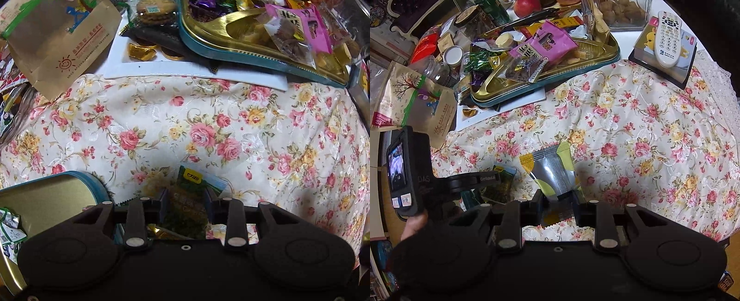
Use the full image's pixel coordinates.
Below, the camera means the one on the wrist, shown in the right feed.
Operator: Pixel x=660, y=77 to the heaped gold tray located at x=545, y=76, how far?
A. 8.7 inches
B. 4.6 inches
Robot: A
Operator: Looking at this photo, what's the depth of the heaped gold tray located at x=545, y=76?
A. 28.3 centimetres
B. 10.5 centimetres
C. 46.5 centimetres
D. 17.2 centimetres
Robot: A
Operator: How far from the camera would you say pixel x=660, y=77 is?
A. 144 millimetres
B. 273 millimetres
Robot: B
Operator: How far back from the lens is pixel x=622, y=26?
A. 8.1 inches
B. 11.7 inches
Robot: B
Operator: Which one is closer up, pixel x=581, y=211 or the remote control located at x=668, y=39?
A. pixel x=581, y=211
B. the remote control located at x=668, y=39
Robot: A
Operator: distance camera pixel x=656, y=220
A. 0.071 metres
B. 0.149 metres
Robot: A
